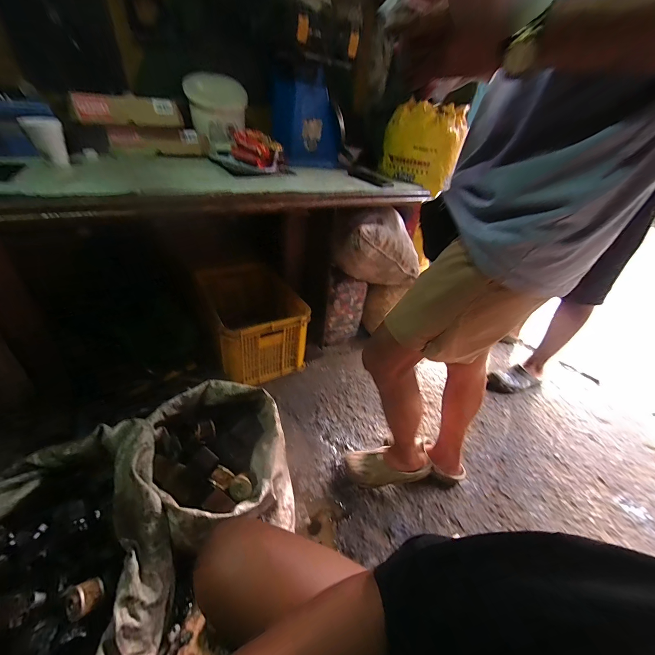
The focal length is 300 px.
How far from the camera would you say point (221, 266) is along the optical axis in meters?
1.448

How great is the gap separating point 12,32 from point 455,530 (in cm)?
184.2

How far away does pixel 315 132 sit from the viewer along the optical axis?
115.2 cm

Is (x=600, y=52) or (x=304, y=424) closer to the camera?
(x=600, y=52)

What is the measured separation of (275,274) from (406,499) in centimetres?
105.7

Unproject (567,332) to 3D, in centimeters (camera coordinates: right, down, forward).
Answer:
(99.4, 2.6, 128.7)

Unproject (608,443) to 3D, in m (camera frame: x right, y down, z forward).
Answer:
(1.074, 0.448, 1.179)

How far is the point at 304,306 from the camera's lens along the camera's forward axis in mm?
1260

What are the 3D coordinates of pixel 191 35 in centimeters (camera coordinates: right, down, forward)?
(-42.9, -92.0, 97.6)

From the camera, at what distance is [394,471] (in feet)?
3.039

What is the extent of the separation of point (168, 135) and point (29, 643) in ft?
4.026

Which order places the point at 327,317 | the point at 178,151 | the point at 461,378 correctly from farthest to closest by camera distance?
the point at 327,317, the point at 178,151, the point at 461,378

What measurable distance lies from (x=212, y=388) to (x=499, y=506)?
953 millimetres

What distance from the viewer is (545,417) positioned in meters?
1.280

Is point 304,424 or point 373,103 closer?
point 304,424

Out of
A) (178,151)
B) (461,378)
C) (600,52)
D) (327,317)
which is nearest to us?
(600,52)

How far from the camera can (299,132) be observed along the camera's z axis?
1.135 m

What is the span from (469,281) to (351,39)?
0.974 meters

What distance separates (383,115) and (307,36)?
2.156ft

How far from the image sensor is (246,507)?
26.46 inches

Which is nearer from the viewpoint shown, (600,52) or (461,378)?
(600,52)

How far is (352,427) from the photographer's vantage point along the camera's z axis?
1.159 m

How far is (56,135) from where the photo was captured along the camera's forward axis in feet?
2.472
